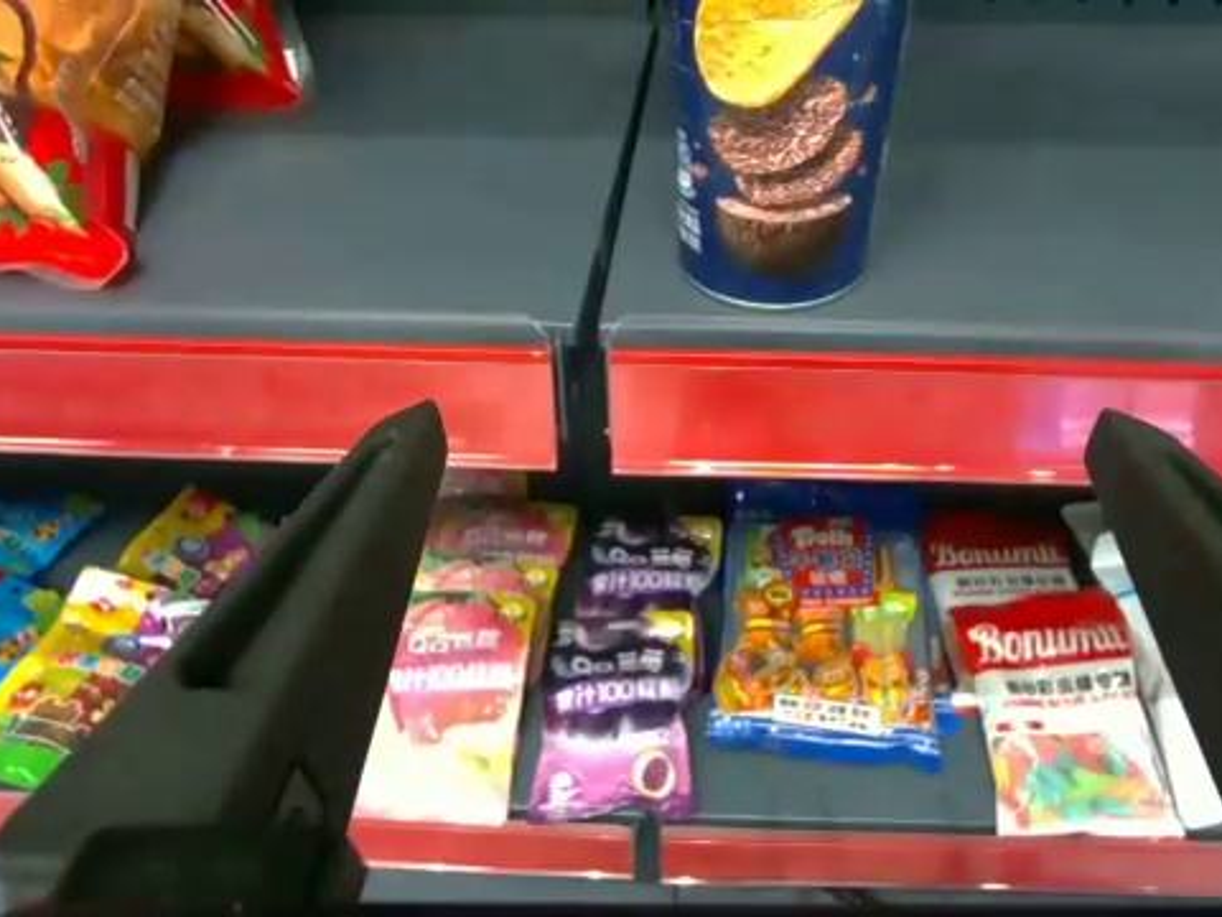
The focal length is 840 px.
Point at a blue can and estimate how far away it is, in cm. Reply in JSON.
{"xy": [787, 77], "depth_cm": 21.9}
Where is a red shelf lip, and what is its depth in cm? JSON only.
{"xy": [719, 411], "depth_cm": 26.2}
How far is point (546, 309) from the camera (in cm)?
27.2
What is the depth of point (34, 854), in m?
0.063
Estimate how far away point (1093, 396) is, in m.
0.257
